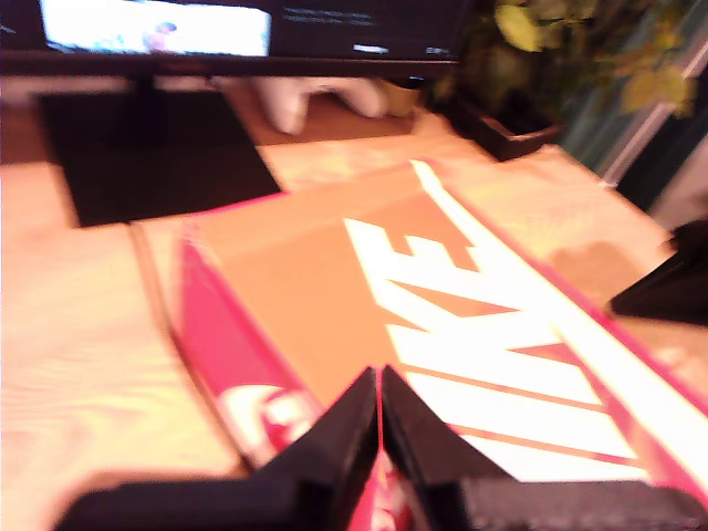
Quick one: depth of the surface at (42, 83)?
483 millimetres

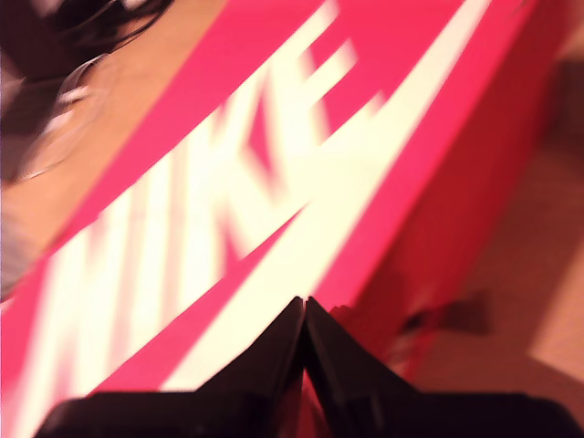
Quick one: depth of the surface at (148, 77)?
591 millimetres

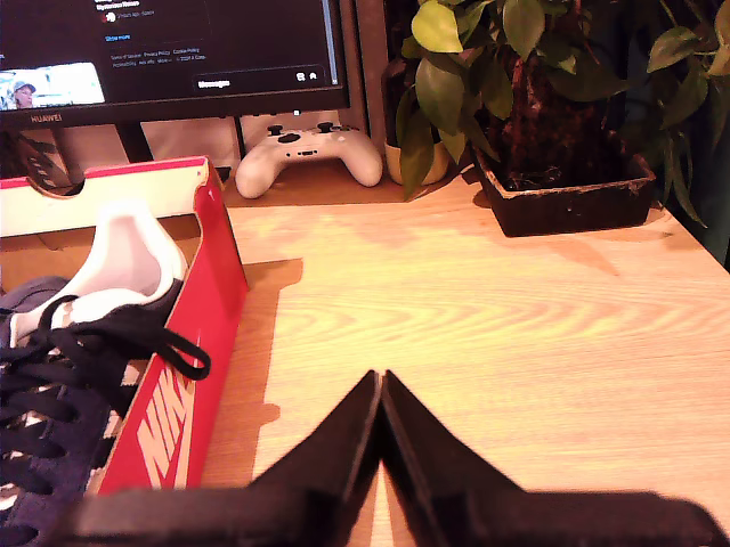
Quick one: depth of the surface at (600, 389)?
295 millimetres

